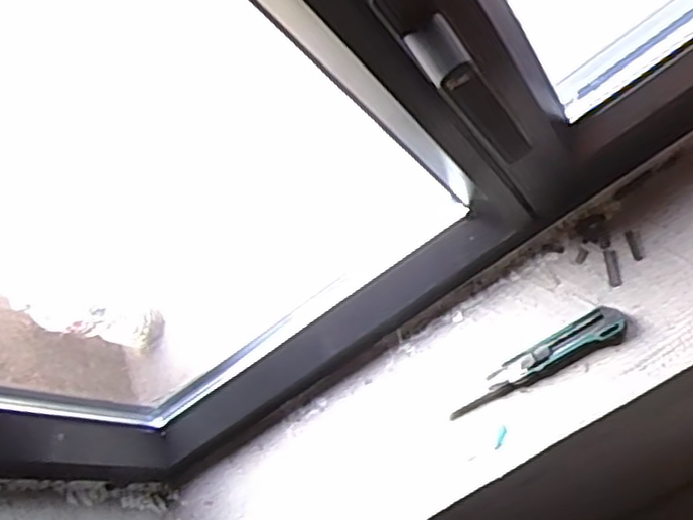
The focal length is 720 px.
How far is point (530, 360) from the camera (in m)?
0.748
